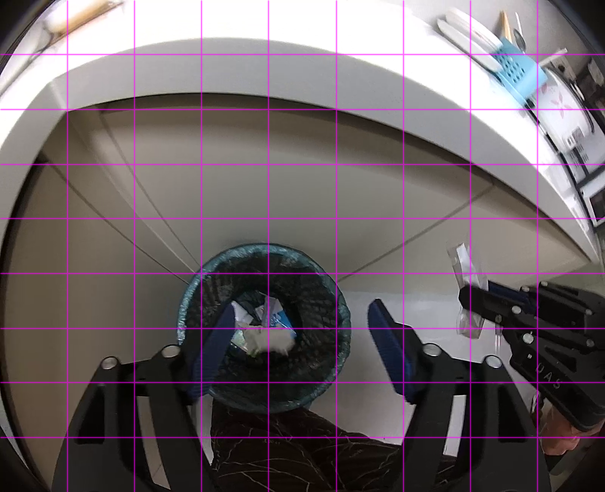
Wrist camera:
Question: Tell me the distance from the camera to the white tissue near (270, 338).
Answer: 52.1 cm

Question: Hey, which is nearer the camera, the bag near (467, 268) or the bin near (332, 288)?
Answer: the bag

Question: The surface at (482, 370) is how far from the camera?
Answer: 6.3 cm

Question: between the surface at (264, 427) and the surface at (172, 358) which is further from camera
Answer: the surface at (264, 427)

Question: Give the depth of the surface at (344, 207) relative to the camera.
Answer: 26.4 cm

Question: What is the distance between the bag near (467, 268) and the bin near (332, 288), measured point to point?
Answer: 25.2 cm

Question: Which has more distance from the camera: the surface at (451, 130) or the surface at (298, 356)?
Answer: the surface at (298, 356)

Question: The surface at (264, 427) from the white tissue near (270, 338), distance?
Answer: 21.5 cm

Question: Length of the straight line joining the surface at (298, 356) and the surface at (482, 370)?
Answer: 46.2 cm

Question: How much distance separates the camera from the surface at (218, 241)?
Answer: 38.8 cm

